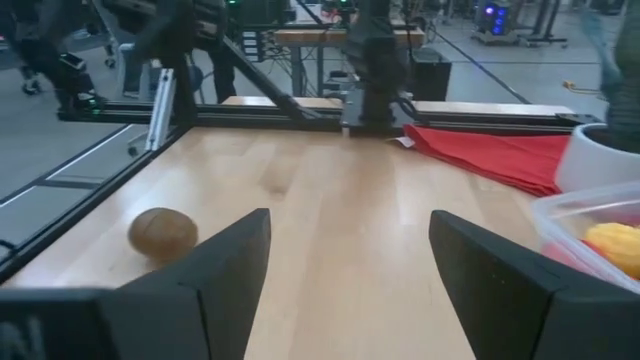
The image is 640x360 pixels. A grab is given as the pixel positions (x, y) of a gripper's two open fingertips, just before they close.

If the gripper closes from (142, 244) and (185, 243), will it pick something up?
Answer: No

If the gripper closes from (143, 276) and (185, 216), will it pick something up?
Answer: Yes

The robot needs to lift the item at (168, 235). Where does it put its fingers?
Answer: [[122, 241], [207, 245]]

